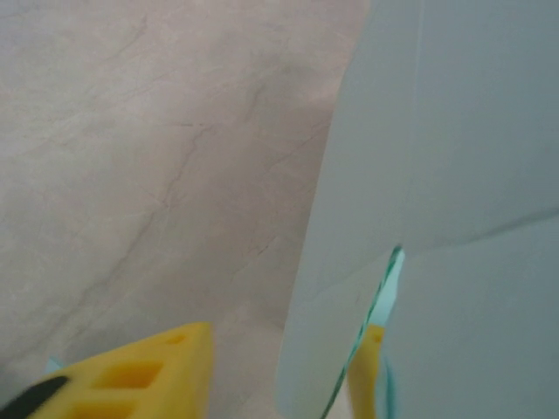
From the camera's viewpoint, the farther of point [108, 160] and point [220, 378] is point [108, 160].
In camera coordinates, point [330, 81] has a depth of two hundred seventy-four millimetres.
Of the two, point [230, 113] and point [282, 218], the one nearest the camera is point [282, 218].
